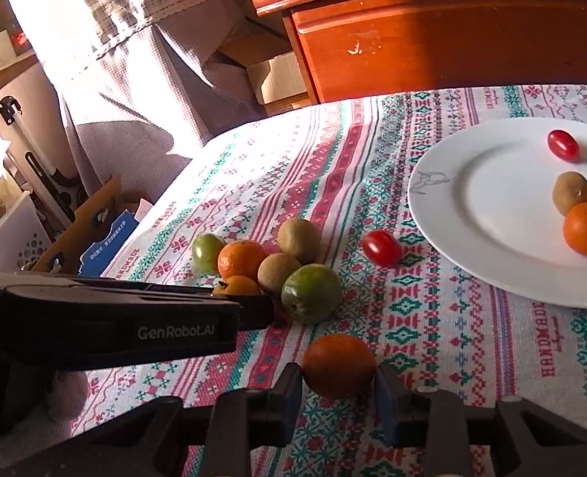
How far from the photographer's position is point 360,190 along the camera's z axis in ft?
0.939

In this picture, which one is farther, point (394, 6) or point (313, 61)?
point (313, 61)

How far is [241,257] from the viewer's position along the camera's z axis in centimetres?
23.7

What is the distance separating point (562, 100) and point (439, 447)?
38.8 cm

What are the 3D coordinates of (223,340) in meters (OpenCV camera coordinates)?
(-0.028, 0.039, 0.148)

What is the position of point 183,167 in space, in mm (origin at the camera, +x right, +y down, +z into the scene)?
(-188, -124, 638)

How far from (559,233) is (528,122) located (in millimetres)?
134

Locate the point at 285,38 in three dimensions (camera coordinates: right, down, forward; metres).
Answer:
(-0.028, -0.461, 0.808)

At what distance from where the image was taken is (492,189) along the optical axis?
0.769ft

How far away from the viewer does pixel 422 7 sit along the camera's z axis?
13.00 inches

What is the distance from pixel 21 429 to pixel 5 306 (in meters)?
0.047

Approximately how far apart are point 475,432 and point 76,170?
887 millimetres

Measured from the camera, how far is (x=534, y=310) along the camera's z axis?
155 millimetres

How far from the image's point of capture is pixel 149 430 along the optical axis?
0.071m

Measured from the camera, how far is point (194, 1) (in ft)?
1.784

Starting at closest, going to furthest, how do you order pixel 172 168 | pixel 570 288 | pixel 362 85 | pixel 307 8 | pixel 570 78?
pixel 570 288 → pixel 570 78 → pixel 307 8 → pixel 362 85 → pixel 172 168

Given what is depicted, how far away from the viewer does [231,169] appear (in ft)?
1.350

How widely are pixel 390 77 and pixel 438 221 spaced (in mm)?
250

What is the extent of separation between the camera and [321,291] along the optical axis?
19.5 centimetres

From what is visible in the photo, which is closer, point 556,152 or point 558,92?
point 556,152

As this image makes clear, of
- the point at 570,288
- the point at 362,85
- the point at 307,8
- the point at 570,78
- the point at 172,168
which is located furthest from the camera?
the point at 172,168

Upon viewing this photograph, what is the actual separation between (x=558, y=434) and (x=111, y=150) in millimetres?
703

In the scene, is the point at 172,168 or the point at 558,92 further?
the point at 172,168
